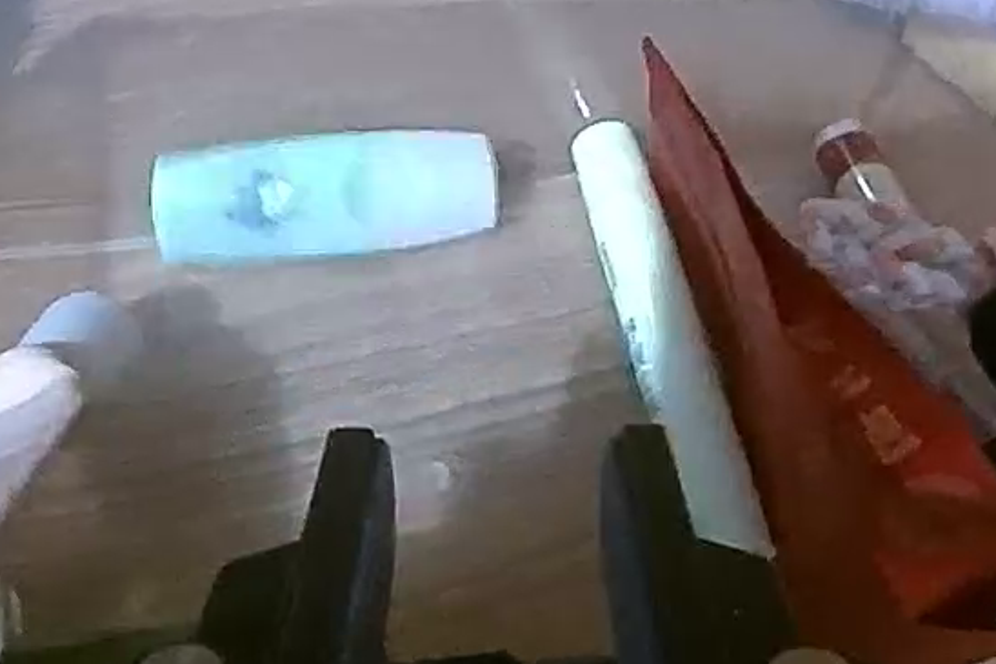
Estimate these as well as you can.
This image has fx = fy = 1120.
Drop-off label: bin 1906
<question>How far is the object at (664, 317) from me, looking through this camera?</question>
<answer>214 mm</answer>
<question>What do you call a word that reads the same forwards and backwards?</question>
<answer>A palindrome</answer>
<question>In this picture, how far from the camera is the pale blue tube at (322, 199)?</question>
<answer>226 mm</answer>
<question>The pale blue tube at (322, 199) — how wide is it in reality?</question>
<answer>25 mm</answer>
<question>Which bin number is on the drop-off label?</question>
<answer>The drop-off label says bin 1906.</answer>
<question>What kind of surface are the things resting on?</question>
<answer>A wood-grain surface</answer>
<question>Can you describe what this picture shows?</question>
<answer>A dark two-fingered gripper reaches toward a pale blue-green object, a long whitish cylinder and a red packet, with a few other items at the sides.</answer>
